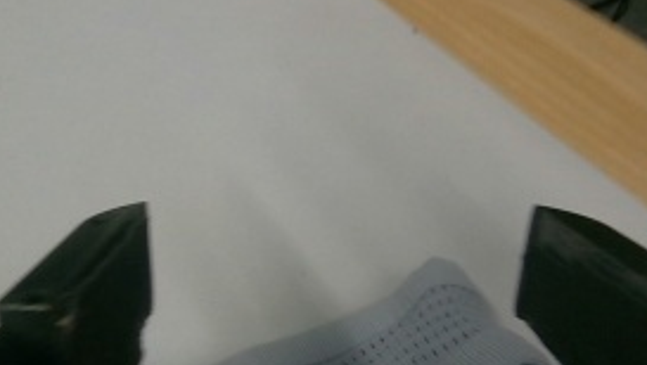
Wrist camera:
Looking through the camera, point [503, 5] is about 12 inches away.
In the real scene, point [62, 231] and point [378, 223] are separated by 5 inches, point to point.
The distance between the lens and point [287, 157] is 8 inches.
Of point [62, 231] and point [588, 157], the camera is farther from point [588, 157].
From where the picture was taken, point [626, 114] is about 10 inches away.
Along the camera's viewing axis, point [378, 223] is 8 inches out.
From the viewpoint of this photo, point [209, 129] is 9 inches away.
